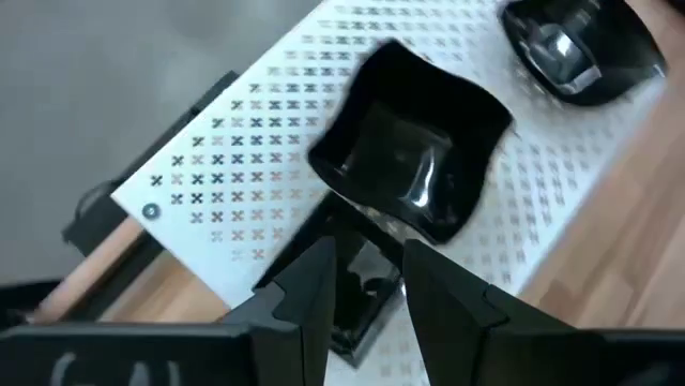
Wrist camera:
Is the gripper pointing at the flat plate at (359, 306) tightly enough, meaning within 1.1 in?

no

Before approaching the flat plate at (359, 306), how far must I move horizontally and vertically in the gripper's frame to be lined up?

left: 0.1 in, then down: 2.7 in

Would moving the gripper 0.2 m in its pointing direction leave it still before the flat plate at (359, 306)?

no

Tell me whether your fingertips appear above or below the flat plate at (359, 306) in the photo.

above

